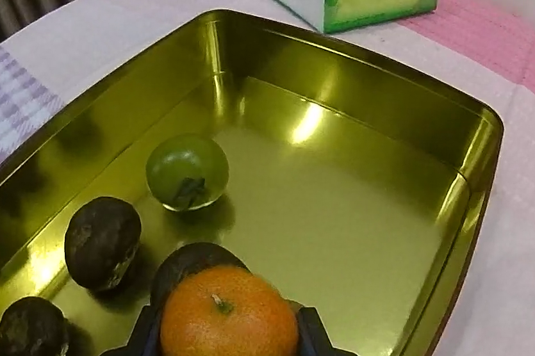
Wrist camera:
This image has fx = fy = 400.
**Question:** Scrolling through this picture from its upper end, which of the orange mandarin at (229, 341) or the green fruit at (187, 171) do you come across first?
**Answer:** the green fruit

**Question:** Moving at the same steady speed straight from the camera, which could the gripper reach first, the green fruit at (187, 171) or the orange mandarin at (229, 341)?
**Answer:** the orange mandarin

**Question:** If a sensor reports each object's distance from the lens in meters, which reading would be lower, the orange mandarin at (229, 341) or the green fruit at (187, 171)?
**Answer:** the orange mandarin

